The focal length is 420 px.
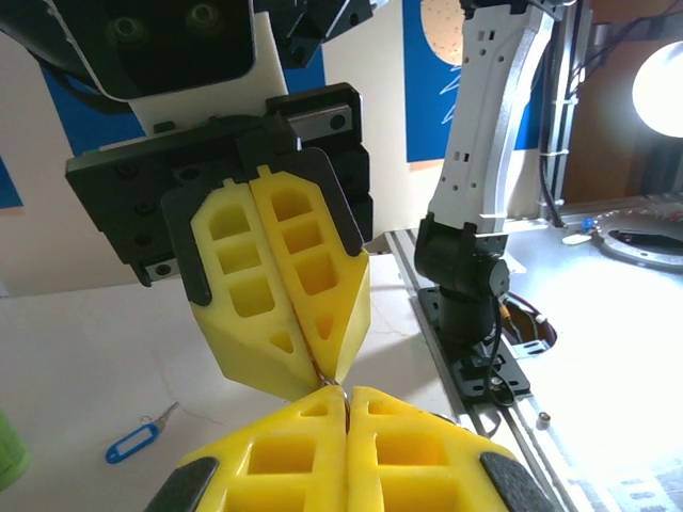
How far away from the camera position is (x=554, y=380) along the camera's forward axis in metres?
0.418

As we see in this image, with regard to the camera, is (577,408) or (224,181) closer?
(224,181)

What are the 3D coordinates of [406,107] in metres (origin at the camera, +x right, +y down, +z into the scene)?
(0.103, -0.239, 0.676)

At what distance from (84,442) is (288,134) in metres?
0.421

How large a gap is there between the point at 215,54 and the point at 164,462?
0.381 m

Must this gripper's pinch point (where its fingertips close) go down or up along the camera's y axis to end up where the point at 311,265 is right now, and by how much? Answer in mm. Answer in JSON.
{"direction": "up", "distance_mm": 32}

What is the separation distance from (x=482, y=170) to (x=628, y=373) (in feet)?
0.836

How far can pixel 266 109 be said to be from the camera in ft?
0.493

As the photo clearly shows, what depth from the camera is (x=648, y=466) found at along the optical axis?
0.331 meters

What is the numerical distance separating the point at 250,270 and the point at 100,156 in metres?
0.061

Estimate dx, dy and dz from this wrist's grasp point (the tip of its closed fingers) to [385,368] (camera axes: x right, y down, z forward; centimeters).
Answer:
(4.6, 8.8, 36.3)

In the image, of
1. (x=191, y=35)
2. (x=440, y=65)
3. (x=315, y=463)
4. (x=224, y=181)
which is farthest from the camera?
(x=440, y=65)

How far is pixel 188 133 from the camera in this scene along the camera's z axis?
5.25 inches

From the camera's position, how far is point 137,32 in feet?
0.320

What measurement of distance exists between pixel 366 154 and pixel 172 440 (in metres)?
0.360

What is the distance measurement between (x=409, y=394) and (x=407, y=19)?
20.87 inches

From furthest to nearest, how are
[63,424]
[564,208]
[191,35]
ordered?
[564,208]
[63,424]
[191,35]

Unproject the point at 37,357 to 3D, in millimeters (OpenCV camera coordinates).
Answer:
(-391, 132, 533)

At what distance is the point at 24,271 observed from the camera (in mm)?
752

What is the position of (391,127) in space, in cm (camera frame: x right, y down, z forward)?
(8.0, -21.0, 68.8)

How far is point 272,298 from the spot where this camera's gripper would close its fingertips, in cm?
3.6

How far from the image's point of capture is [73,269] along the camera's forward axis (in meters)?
0.755

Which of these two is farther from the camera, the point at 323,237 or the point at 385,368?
the point at 385,368

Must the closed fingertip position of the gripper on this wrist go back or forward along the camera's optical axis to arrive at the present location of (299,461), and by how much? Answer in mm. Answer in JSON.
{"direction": "back", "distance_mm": 20}

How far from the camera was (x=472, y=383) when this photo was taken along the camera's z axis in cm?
41.5

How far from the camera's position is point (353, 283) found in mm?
113
